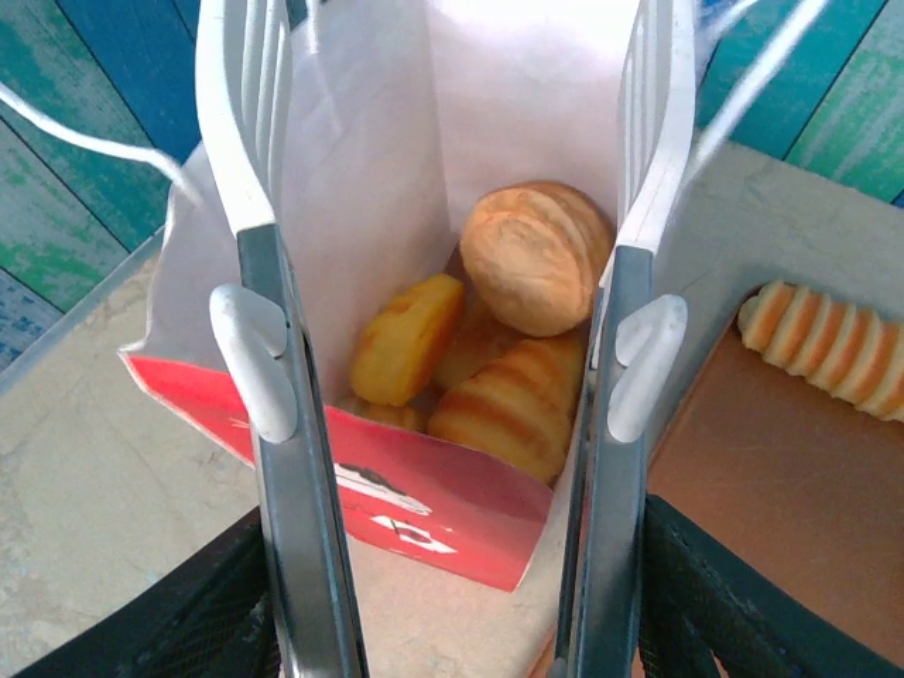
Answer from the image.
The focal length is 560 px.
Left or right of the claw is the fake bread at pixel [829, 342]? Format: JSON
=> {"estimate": "right"}
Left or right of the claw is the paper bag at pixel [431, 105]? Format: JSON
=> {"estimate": "left"}
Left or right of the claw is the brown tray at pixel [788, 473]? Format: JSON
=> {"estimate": "right"}
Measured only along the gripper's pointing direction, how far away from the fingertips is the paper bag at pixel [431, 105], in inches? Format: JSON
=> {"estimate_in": 9.4}
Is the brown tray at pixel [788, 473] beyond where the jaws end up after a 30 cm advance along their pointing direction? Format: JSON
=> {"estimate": false}
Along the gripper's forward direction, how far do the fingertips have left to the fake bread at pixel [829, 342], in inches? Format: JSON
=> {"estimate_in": 9.9}
